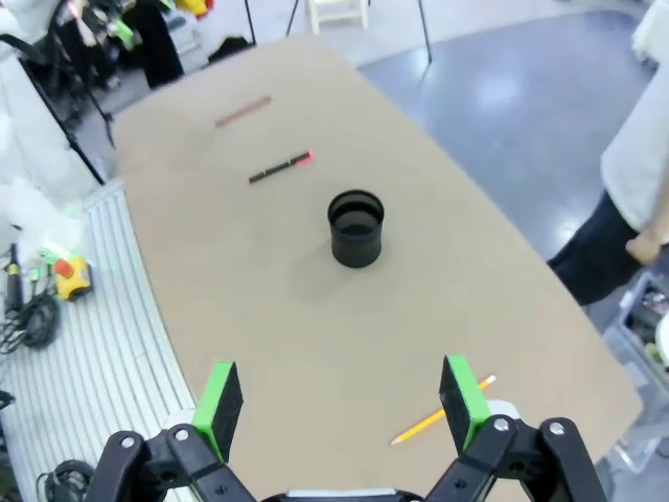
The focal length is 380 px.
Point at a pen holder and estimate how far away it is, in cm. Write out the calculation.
Location: (356, 211)
Edge pixels: (355, 189), (355, 267)
Size in pixels = 267 - 189 = 78 px
Physical size: about 12.2 cm
Depth = focal length * physical size / size in pixels = 380 * 12.2 / 78 = 59.4 cm
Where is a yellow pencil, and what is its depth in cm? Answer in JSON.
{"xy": [491, 379], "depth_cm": 51.1}
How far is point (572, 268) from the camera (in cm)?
106.7
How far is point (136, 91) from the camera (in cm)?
227.3
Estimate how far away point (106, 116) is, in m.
2.00
